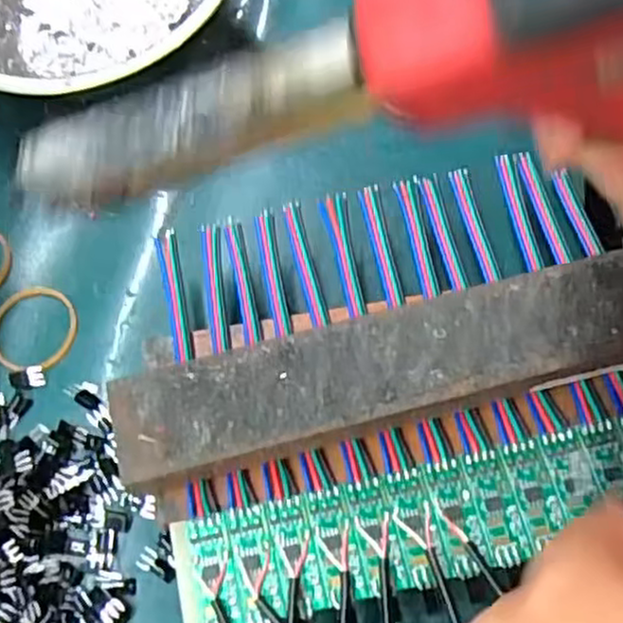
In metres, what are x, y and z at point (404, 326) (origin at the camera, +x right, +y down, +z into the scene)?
(0.028, 0.004, 0.219)

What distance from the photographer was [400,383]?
21.2 centimetres

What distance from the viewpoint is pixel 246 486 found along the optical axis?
0.221m

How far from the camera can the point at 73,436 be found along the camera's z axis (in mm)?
243

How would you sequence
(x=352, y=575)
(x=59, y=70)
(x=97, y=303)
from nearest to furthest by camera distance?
(x=352, y=575), (x=97, y=303), (x=59, y=70)

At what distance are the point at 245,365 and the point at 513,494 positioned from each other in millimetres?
87

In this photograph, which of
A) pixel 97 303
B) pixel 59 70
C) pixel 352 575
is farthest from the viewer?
pixel 59 70

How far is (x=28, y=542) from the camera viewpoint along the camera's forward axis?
226 mm

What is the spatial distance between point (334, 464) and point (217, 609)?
0.053 metres

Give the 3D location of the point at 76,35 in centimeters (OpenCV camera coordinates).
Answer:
(-10.2, -12.0, 31.6)

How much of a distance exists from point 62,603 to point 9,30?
0.238 m

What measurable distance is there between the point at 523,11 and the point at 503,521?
15.2 centimetres

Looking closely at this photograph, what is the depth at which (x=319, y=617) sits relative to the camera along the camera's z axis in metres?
0.206

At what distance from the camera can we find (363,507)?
8.60 inches

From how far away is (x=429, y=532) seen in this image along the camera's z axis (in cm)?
21.4

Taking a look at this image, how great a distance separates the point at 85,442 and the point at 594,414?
6.35 inches

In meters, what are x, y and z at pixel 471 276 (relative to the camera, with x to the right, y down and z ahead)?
(0.048, -0.010, 0.225)

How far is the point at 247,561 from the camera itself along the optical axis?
0.213 m

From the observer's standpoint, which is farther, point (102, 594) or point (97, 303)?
point (97, 303)

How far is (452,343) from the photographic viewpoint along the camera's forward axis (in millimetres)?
217

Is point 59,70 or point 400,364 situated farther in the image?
point 59,70

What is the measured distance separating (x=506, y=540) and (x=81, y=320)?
0.523ft
